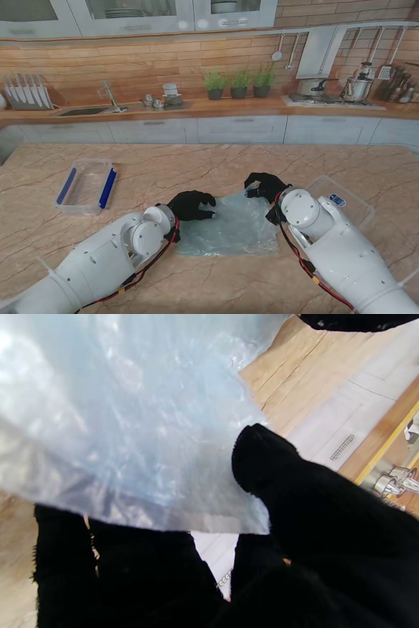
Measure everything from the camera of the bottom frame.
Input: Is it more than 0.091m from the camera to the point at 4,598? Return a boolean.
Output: true
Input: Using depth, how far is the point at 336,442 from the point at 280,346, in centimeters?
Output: Close to 34.0cm.
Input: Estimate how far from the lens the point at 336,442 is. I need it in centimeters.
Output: It's roughly 51.1cm from the lens.
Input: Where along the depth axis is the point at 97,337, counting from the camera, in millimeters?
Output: 96mm, roughly.
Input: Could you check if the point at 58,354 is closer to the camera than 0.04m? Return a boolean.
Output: false
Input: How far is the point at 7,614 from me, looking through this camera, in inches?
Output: Roughly 7.1in.
